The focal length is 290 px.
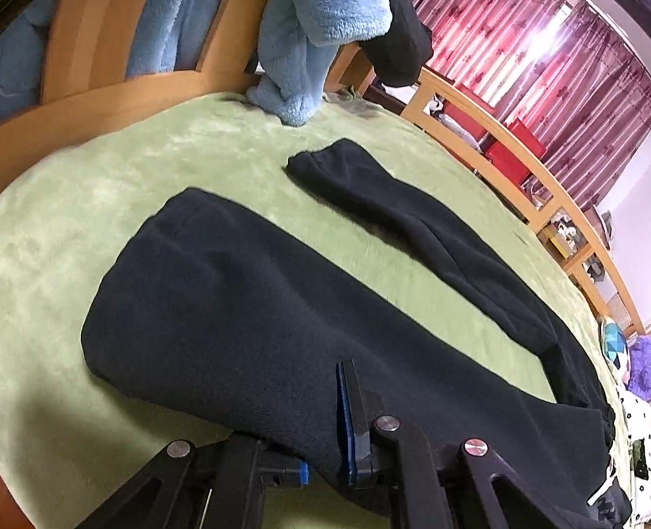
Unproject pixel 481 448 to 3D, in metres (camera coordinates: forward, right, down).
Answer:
(0.060, 0.044, 0.050)

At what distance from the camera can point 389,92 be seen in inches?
61.02

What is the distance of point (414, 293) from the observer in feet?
0.867

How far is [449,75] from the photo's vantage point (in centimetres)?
175.1

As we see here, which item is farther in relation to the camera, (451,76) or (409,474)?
(451,76)

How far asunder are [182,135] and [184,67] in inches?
6.27

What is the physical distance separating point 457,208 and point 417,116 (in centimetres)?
59.9

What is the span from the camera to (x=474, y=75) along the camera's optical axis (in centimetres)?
168.5

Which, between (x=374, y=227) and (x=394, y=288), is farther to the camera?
(x=374, y=227)

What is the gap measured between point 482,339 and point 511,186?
925 millimetres

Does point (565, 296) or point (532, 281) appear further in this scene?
point (565, 296)

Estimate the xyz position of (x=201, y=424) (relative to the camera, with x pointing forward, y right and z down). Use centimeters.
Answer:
(11.2, -5.9, 7.4)

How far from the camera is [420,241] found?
31.7 centimetres

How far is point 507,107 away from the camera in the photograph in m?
1.669

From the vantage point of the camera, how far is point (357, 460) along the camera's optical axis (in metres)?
0.063

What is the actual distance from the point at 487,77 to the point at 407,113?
150.0 cm

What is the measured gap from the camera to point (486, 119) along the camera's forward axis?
834 mm
